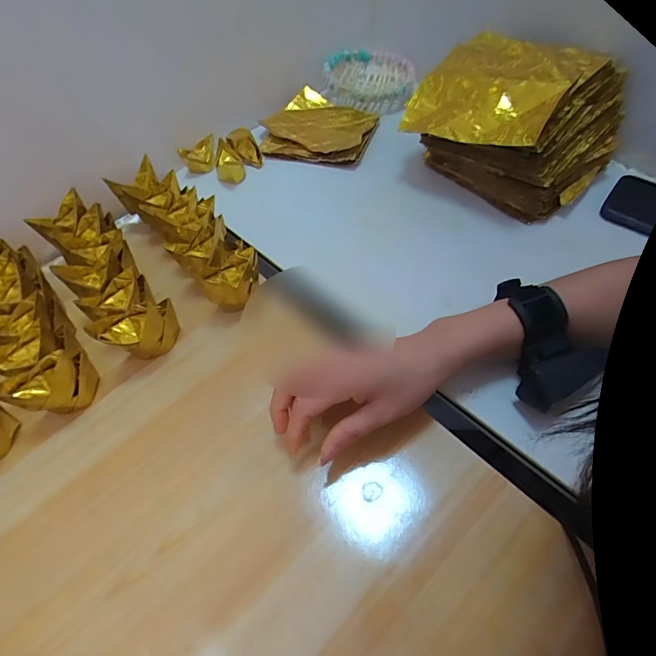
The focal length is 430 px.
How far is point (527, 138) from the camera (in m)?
0.411
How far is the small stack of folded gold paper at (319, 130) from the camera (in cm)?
57.6
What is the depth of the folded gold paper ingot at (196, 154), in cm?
54.9
